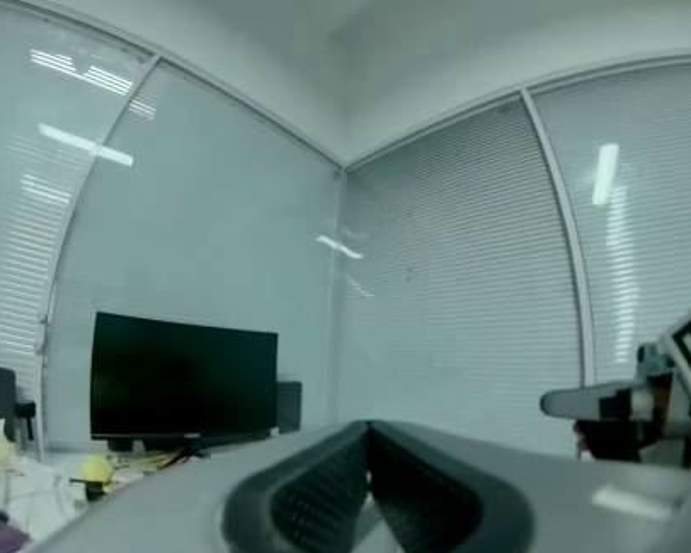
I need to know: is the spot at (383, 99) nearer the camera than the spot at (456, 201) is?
No
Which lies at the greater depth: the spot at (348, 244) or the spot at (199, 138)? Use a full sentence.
As for the spot at (348, 244) and the spot at (199, 138), the farther away is the spot at (348, 244).
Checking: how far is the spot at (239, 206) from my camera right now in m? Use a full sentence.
The spot at (239, 206) has a depth from the camera of 1.090 m.
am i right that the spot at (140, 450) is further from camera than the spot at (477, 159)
No
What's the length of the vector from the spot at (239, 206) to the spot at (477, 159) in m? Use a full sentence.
In the real scene, the spot at (239, 206) and the spot at (477, 159) are separated by 1.084 m, point to point.
